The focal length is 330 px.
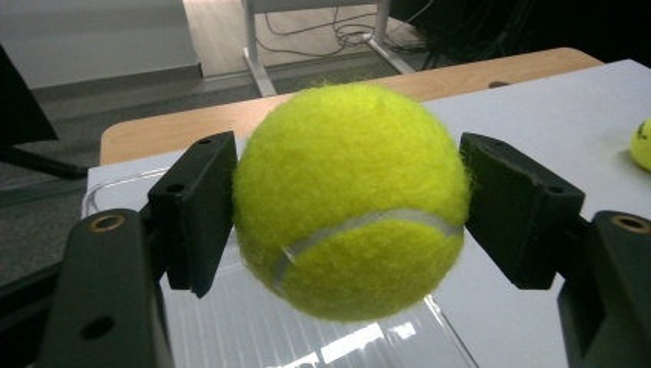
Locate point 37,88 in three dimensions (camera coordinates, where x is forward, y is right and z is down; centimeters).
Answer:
(147.3, -128.2, -42.9)

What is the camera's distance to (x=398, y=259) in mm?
81

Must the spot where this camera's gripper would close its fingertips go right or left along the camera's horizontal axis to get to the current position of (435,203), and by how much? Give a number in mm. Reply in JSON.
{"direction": "right", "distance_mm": 23}

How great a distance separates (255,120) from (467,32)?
5.509ft

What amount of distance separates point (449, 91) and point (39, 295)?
516mm

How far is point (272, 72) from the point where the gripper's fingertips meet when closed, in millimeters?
1798

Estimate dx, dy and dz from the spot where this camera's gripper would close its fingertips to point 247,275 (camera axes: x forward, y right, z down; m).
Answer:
(0.135, -0.061, 0.071)

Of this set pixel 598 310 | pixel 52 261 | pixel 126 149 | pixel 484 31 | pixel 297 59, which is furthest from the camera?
pixel 297 59

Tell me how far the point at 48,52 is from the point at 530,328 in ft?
6.167

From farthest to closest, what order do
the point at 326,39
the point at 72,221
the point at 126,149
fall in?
the point at 326,39 → the point at 72,221 → the point at 126,149

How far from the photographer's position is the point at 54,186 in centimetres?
113.2

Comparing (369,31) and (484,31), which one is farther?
(369,31)

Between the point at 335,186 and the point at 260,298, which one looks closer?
the point at 335,186

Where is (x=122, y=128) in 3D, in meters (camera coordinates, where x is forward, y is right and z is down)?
(0.391, -0.240, -0.066)

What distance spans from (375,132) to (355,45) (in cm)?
218.5

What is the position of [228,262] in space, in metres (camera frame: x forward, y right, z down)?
(0.247, -0.072, 0.059)

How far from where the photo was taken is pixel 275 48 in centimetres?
197.7

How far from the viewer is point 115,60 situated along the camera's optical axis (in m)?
1.516

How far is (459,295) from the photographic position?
245mm

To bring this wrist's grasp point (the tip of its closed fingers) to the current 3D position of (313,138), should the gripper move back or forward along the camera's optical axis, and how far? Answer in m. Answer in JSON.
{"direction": "back", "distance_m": 0.025}

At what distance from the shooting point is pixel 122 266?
0.061 meters

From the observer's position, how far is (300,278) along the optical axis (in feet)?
0.278

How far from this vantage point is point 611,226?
0.227 feet

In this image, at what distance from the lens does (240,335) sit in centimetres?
21.3

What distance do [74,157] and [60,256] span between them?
0.456 m

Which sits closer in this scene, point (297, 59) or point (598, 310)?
point (598, 310)

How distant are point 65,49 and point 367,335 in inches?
70.31
